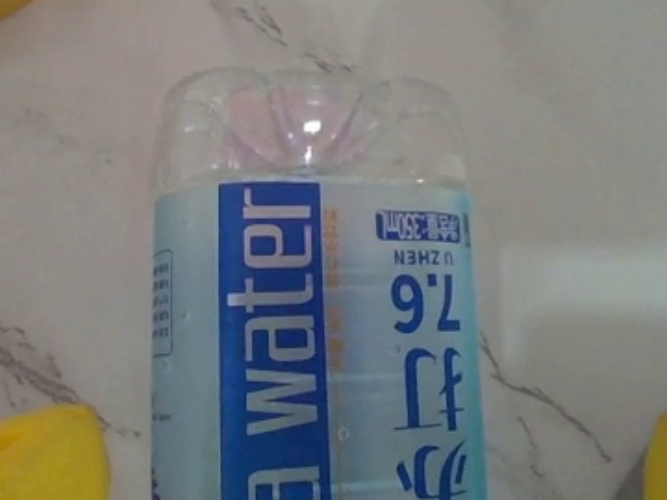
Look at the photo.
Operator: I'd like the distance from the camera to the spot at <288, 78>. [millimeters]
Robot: approximately 178 millimeters
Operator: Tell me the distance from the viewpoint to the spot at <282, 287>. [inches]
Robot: approximately 4.4 inches
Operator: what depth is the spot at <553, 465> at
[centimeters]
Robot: approximately 17.6 centimeters
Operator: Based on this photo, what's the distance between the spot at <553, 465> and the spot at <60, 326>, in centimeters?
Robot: approximately 11.9 centimeters
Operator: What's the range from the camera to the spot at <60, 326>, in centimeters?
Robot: approximately 15.9 centimeters
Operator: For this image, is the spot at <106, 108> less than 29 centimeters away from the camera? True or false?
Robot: true
